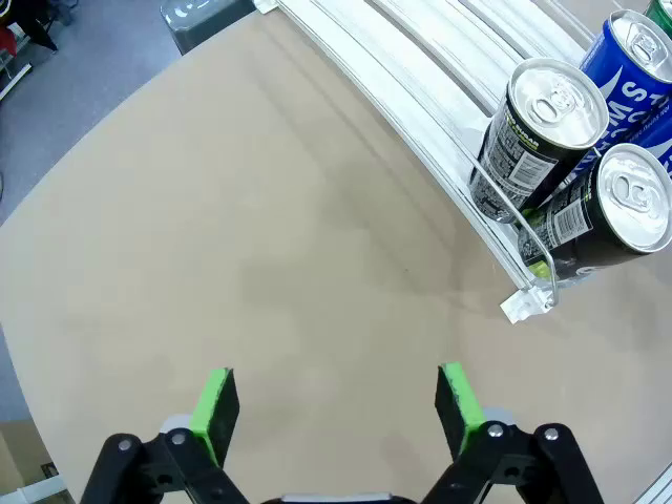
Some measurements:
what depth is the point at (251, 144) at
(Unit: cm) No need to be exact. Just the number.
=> 29
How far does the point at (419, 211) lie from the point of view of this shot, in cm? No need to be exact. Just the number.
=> 27
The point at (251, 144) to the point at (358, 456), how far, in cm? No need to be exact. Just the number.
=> 25
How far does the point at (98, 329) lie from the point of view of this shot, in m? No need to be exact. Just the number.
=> 0.28
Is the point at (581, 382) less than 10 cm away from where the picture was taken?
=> no
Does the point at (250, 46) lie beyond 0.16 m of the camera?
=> yes
